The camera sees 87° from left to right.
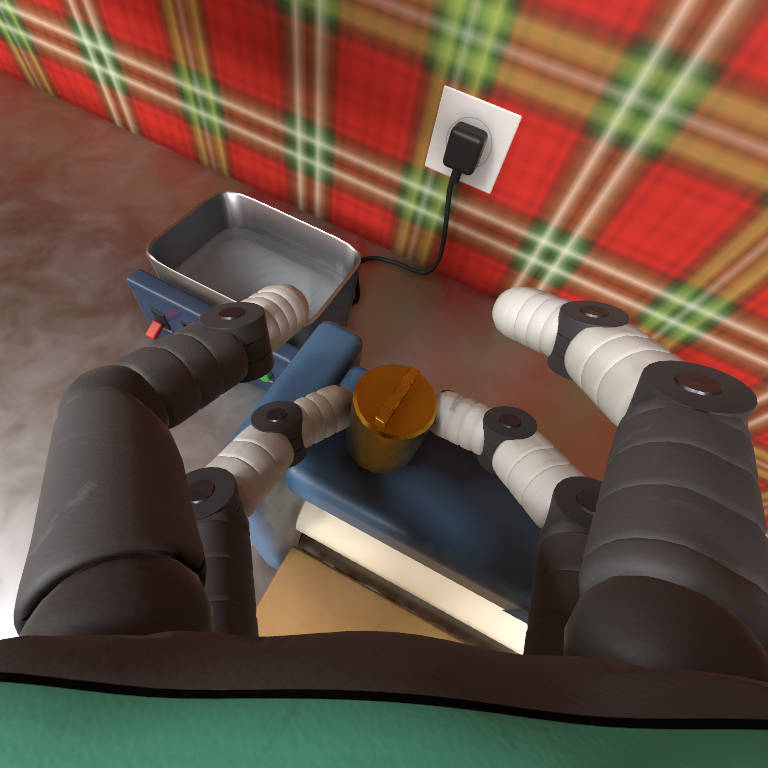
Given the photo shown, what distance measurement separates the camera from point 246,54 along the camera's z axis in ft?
1.494

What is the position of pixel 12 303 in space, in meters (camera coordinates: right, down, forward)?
(-0.404, -0.087, 0.436)

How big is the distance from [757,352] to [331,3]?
22.82 inches

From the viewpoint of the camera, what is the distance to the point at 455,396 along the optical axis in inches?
5.35

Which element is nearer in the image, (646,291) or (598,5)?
(598,5)

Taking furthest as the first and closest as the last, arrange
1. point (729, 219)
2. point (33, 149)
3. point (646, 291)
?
point (33, 149)
point (646, 291)
point (729, 219)

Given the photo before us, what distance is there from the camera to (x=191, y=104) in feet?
1.768

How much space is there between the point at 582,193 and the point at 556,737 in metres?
0.481

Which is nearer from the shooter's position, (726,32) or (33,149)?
(726,32)

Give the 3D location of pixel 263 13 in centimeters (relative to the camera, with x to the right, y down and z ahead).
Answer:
(-12.5, -38.3, 41.6)

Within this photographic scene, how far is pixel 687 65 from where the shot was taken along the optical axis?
1.020ft

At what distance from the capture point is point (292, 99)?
472 mm

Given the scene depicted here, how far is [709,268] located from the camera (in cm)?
41.2

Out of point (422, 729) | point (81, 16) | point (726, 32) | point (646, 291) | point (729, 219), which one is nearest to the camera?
point (422, 729)

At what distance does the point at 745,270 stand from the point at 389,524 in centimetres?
46.8

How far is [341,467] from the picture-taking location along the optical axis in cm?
15.2

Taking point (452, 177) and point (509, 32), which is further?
point (452, 177)

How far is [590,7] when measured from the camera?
31.0cm

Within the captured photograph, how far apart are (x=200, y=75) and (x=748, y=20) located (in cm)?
54.7

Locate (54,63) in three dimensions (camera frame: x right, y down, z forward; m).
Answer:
(-0.484, -0.471, 0.590)

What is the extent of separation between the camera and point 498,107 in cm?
38.6

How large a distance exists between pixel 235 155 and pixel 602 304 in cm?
61.7

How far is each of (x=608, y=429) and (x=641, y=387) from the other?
45.4 cm
